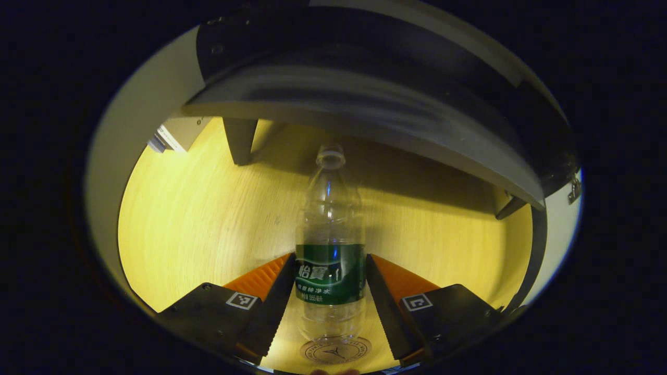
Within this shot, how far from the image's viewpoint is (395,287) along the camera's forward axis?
0.250 feet

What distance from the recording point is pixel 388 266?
0.349 feet

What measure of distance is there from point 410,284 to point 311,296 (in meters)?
0.069

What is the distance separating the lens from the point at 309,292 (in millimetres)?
97

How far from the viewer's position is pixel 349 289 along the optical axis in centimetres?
9.8

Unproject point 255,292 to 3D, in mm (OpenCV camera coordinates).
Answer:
(-42, 63, 67)

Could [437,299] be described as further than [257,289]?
No

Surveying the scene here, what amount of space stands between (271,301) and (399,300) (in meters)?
0.066

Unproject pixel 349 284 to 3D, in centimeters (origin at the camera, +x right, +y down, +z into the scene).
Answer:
(1.2, 7.6, 9.9)

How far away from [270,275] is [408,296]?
0.086 metres

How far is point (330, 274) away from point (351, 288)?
2.1 cm

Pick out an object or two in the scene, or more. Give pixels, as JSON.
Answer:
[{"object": "wood bench", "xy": [208, 224]}, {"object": "round coaster", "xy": [336, 350]}, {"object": "cabinet", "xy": [365, 110]}, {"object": "clear bottle", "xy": [330, 245]}]

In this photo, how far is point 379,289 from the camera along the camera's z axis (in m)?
0.089

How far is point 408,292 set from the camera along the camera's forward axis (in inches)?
2.65

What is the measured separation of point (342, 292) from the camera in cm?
9.5

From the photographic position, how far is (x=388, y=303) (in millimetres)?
65
